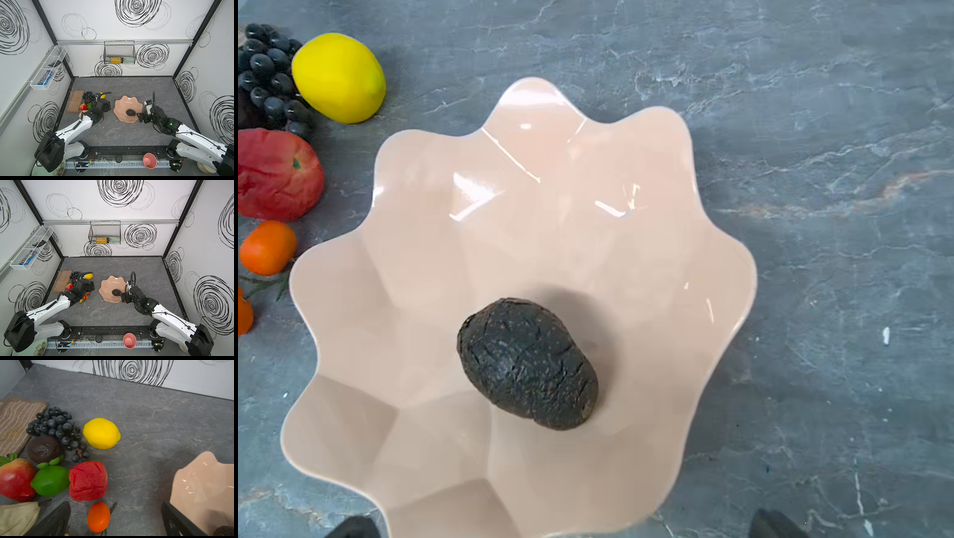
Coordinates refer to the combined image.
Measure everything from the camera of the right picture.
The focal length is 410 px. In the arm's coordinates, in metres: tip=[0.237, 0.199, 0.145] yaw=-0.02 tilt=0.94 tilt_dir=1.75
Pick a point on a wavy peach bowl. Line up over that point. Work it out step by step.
Wavy peach bowl: at (561, 203)
Going straight down, the gripper lands at: (606, 524)
Offset right in the picture ~ -0.029 m
Offset up in the picture ~ 0.178 m
Picture right, in the arm's axes = (cos(yaw), sin(yaw)) = (cos(-0.02), sin(-0.02)) = (1.000, -0.020)
Picture up, in the arm's axes = (-sin(yaw), cos(yaw)) = (0.020, 1.000)
Move = offset right * picture right + offset up * picture up = -0.029 * (1.000, -0.020) + 0.178 * (0.020, 1.000) = (-0.025, 0.179) m
Target = tip + move = (0.237, 0.199) + (-0.025, 0.179) = (0.212, 0.378) m
Length of the move = sqrt((-0.025)**2 + 0.179**2) = 0.181 m
Already lined up (within 0.02 m)? 0.181 >= 0.02, so no
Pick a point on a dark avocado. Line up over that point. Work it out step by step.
Dark avocado: at (528, 363)
Going straight down, the gripper lands at: (606, 524)
Offset right in the picture ~ -0.036 m
Offset up in the picture ~ 0.065 m
Picture right, in the arm's axes = (cos(yaw), sin(yaw)) = (cos(-0.02), sin(-0.02)) = (1.000, -0.020)
Picture up, in the arm's axes = (-sin(yaw), cos(yaw)) = (0.020, 1.000)
Move = offset right * picture right + offset up * picture up = -0.036 * (1.000, -0.020) + 0.065 * (0.020, 1.000) = (-0.035, 0.066) m
Target = tip + move = (0.237, 0.199) + (-0.035, 0.066) = (0.202, 0.265) m
Length of the move = sqrt((-0.035)**2 + 0.066**2) = 0.075 m
Already lined up (within 0.02 m)? 0.075 >= 0.02, so no
